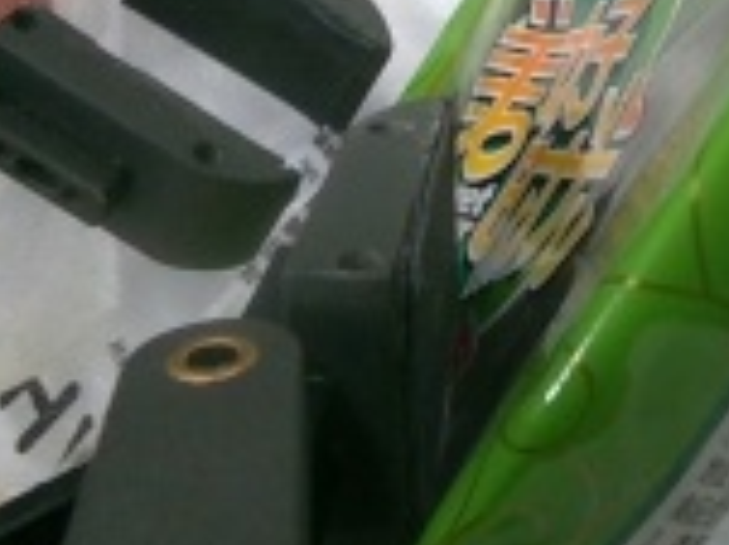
Of the surface at <229, 422> and the surface at <214, 127>, the camera is farther from the surface at <214, 127>.
Checking the surface at <673, 306> against the surface at <224, 253>, the one with less depth is the surface at <673, 306>.
The Euclidean distance from the surface at <364, 450> to the surface at <224, 253> measures 0.08 metres.
The surface at <364, 450> lies at roughly 0.08 metres from the camera.
Measured from the camera, the surface at <36, 31> is 0.14 metres away.
In this image, the depth of the surface at <432, 166> is roughly 0.09 metres.
